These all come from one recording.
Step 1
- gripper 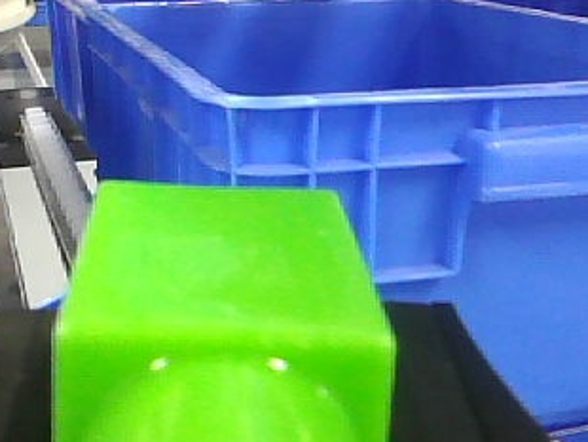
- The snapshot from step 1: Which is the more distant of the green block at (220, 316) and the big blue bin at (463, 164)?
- The big blue bin
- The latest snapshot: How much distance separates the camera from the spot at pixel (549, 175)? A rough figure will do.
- 0.39 m
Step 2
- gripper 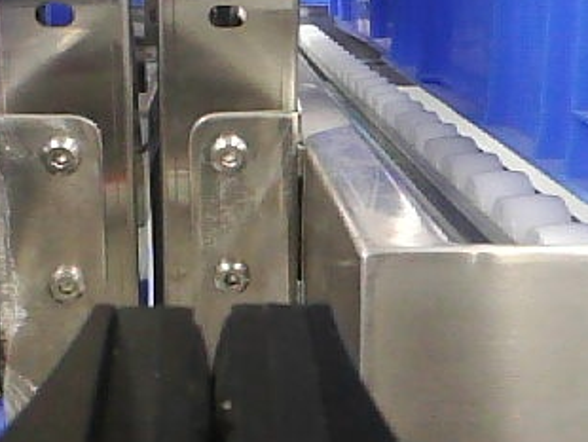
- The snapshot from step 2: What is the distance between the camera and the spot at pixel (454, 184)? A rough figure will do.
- 0.42 m
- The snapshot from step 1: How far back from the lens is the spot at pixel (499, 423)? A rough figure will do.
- 0.10 m
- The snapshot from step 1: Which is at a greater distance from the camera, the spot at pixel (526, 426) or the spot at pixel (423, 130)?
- The spot at pixel (423, 130)
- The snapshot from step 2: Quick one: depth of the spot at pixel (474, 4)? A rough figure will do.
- 0.37 m
